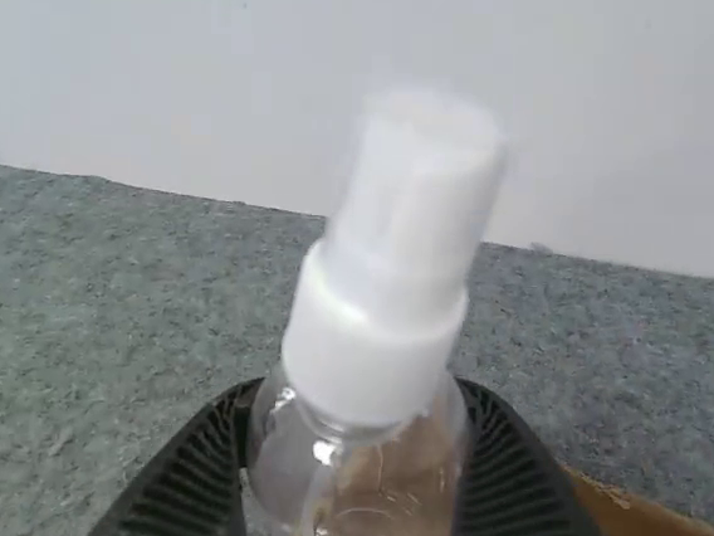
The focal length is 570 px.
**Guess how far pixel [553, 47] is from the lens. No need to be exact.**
27 cm

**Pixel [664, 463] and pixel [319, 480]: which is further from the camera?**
pixel [664, 463]

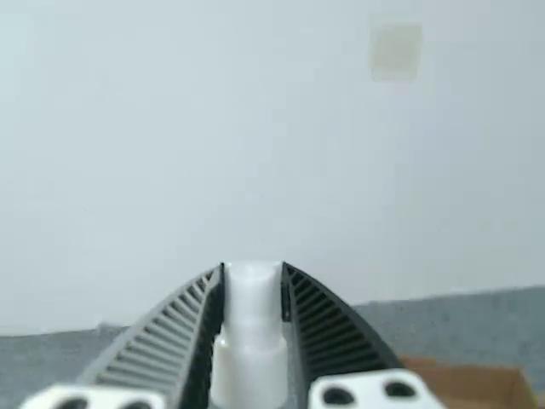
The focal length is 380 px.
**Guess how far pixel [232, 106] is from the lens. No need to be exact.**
57 cm

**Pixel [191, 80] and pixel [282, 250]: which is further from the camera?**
pixel [282, 250]

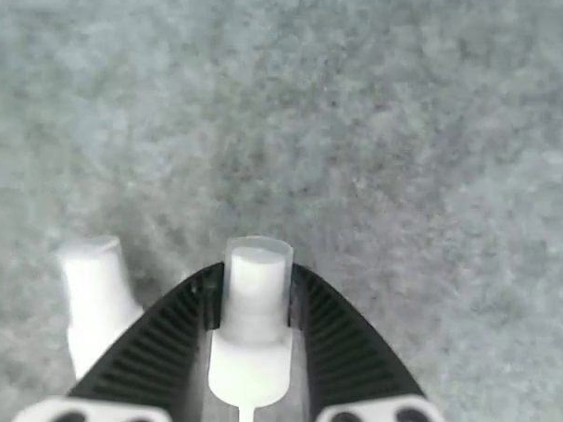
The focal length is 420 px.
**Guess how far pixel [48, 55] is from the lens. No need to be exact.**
11 cm

